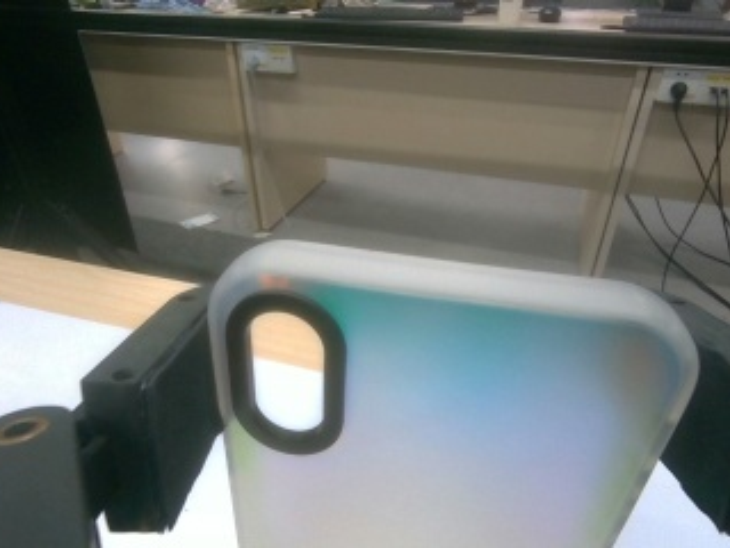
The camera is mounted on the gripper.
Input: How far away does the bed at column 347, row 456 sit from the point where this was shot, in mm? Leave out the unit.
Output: bed not visible
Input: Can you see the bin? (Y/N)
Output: N
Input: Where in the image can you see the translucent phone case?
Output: column 464, row 421
